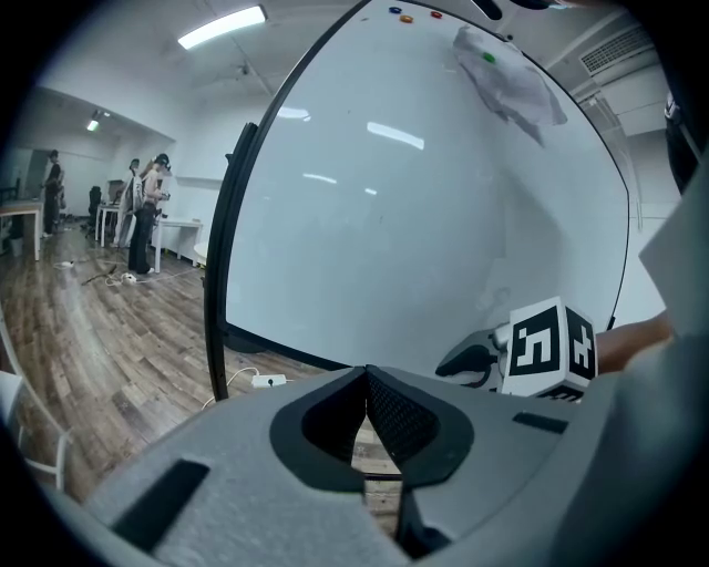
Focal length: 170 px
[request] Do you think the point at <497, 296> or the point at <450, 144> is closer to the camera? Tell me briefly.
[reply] The point at <450, 144> is closer to the camera.
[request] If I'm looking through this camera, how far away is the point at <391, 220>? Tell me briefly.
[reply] Approximately 0.203 metres.
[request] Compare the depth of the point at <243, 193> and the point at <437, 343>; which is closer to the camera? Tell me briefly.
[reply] Pretty sure it's the point at <243, 193>.
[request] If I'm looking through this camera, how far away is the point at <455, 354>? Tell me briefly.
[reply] The point at <455, 354> sits about 0.215 metres away.
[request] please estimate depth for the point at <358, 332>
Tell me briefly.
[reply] Roughly 0.237 metres from the viewpoint.
